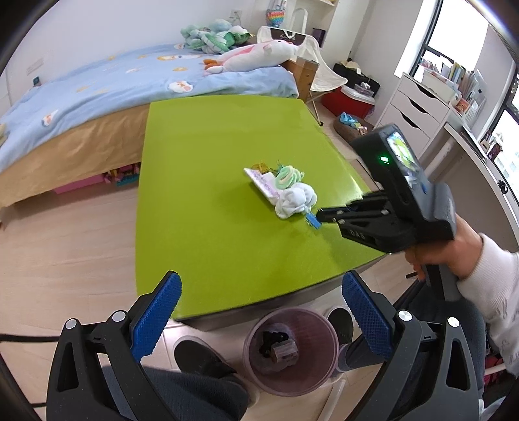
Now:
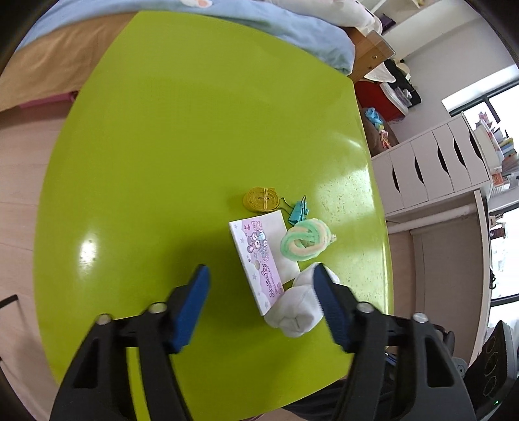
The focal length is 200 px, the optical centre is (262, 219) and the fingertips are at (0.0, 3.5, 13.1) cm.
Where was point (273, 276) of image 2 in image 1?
[272, 189]
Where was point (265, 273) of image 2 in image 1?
[267, 187]
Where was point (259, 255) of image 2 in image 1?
[262, 181]
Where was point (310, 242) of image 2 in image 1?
[286, 175]
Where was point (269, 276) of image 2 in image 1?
[270, 188]
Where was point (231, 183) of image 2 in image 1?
[239, 164]
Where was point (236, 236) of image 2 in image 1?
[249, 173]
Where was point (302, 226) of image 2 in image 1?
[282, 171]
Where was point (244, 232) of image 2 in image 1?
[252, 173]
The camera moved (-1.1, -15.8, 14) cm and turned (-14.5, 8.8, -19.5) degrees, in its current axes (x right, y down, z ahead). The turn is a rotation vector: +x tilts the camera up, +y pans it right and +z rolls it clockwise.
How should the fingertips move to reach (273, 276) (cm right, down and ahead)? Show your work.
Match in image 1: (272, 189)
Lens distortion: small
Corrected for the turn = (272, 189) rotated by (14.5, -8.8, 19.5) degrees = (260, 135)
Parallax in y = 135 - 276 = -141 px
Pixels from centre = 135 - 219 = -84 px
Depth = (focal length * move down - pixels from centre * move ahead) / parallax = (200 * (-15.8) - (-84) * 14) / (-141) = (-3160 - (-1176)) / (-141) = -1984 / (-141) = 14.1 cm
Right of the camera = (x - centre x) * depth / focal length = (273 - 262) * 14.1 / 200 = 0.8 cm
Down from the camera = (y - centre y) * depth / focal length = (276 - 219) * 14.1 / 200 = 4.0 cm
Offset = (right, down, depth) - fingertips = (0.8, 4.0, 14.1) - (0.0, 3.5, 13.1) = (0.8, 0.5, 1.0) cm
Between the fingers? maybe
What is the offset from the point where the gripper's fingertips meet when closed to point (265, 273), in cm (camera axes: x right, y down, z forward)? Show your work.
Match in image 1: (267, 187)
Lens distortion: small
Corrected for the turn = (267, 187) rotated by (14.5, -8.8, 19.5) degrees = (256, 131)
Parallax in y = 131 - 273 = -142 px
Pixels from centre = 131 - 219 = -88 px
Depth = (focal length * move down - pixels from centre * move ahead) / parallax = (200 * (-15.8) - (-88) * 14) / (-142) = (-3160 - (-1232)) / (-142) = -1928 / (-142) = 13.6 cm
Right of the camera = (x - centre x) * depth / focal length = (265 - 262) * 13.6 / 200 = 0.2 cm
Down from the camera = (y - centre y) * depth / focal length = (273 - 219) * 13.6 / 200 = 3.7 cm
Offset = (right, down, depth) - fingertips = (0.2, 3.7, 13.6) - (0.0, 3.5, 13.1) = (0.2, 0.2, 0.5) cm
Between the fingers? yes
